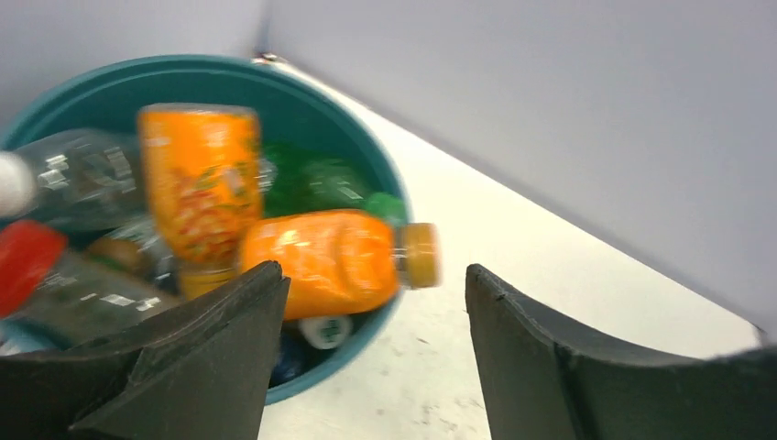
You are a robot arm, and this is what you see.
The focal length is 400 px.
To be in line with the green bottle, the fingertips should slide 5.2 cm left.
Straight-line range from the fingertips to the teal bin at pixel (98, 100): 22.0 cm.
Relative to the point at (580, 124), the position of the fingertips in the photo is lower.
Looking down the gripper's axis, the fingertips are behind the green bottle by 13.0 cm.
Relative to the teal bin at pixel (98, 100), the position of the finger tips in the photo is lower.
